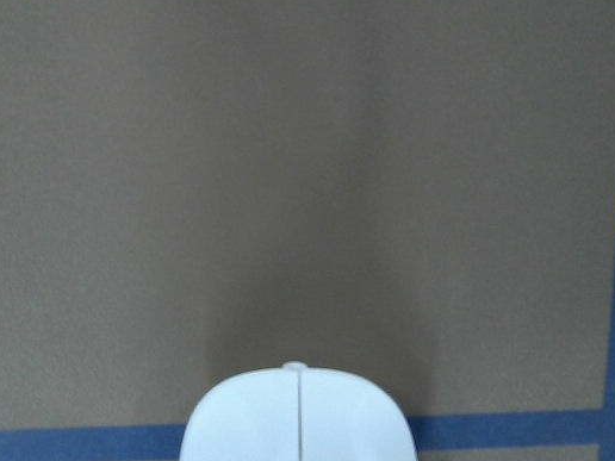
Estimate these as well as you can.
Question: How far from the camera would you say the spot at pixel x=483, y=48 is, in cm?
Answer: 13.9

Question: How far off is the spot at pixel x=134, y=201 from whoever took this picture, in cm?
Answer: 13.9

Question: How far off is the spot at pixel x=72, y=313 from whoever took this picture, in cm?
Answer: 14.1

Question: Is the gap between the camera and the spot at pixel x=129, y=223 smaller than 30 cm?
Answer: yes

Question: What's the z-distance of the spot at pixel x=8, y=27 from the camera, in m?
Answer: 0.131

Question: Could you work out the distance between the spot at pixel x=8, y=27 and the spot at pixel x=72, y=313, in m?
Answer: 0.072

